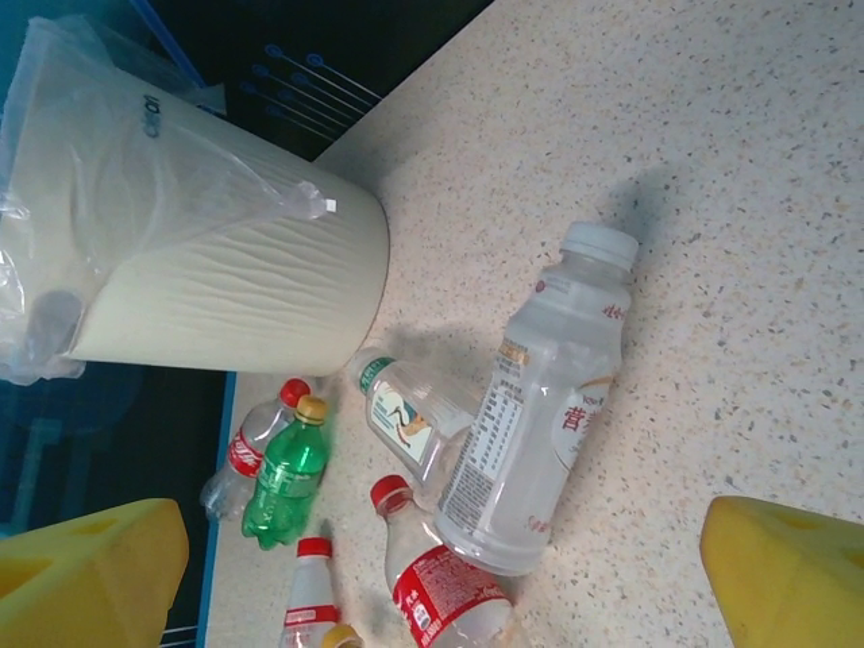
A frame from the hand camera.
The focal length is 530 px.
Q1. After turning the printed photo 360 degrees, which side of the white-capped bottle at pixel (556,367) is the small bottle at pixel (226,493) on, left or right?
A1. left

Q2. Were the wrist camera rolled upside down about its lens axis, would the white-capped bottle at pixel (556,367) show up to the left or right of the green bottle at pixel (299,452)?
A2. left

Q3. A card covers exactly one half of the image, left or right. Which half must it be if the green bottle at pixel (299,452) is showing?
A3. right

Q4. If this photo were turned upside down, which would then appear lower in it: the white-capped bottle at pixel (556,367) or the small bottle at pixel (226,493)?
A4. the white-capped bottle

Q5. Would the camera flash's light be stronger by the time it reached the small bottle at pixel (226,493) than at the white-capped bottle at pixel (556,367)?
A5. no

Q6. Is it true that the small bottle at pixel (226,493) is anywhere but the right half of the image?
A6. yes

